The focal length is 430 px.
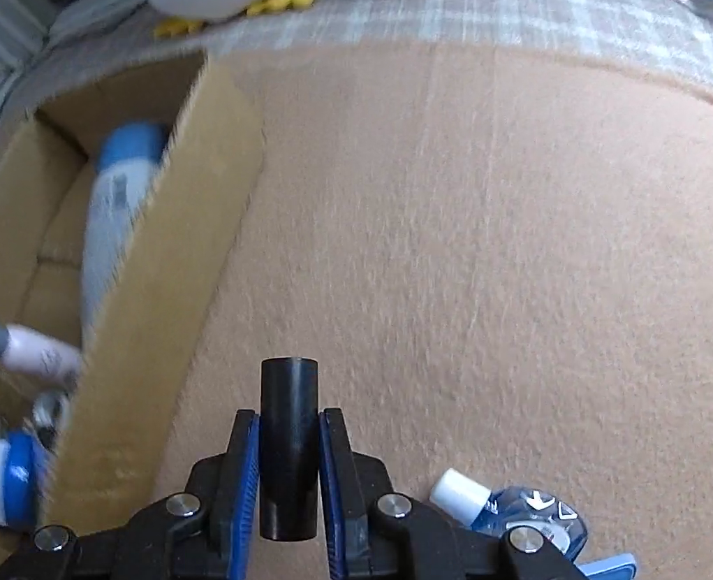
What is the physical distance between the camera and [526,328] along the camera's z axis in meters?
0.150

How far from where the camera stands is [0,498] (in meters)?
0.144

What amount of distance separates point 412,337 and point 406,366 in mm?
11

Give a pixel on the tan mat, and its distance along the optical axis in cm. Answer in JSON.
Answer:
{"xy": [495, 244], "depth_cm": 16.5}

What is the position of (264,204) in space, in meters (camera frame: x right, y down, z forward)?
(-0.043, -0.041, 0.200)

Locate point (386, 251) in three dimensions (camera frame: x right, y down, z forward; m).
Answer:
(0.012, -0.016, 0.175)

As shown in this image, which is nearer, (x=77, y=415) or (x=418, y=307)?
(x=77, y=415)

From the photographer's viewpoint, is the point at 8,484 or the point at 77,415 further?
the point at 8,484

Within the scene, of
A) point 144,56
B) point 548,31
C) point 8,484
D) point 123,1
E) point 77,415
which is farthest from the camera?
point 123,1

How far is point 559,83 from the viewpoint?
0.611ft

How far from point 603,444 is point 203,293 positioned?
0.167 m

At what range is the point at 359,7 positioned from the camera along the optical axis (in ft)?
0.816

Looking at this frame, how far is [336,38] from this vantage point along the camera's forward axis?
0.239 m

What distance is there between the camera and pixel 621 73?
0.180 m

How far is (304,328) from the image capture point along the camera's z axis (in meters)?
0.171

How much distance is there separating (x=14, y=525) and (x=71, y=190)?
21.7 cm

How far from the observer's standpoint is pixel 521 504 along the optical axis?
11.7cm

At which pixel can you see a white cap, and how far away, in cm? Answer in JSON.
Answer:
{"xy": [460, 496], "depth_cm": 12.4}

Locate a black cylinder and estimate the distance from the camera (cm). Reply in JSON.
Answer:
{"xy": [289, 406], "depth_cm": 10.8}

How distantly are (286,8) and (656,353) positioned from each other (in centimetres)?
31.3
